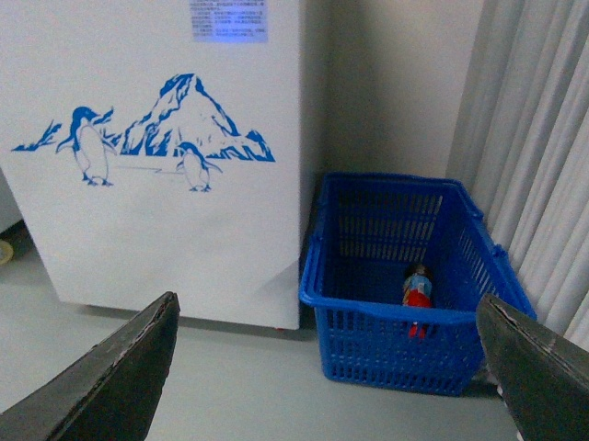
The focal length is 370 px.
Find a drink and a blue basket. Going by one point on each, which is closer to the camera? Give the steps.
Drink: pixel (417, 292), depth ≈ 78.7 cm
Blue basket: pixel (406, 368), depth ≈ 64.1 cm
Compare the depths: 64.1 < 78.7
Answer: blue basket
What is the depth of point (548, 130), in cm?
52.4
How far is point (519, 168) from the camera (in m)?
0.588
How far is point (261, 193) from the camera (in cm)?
58.7
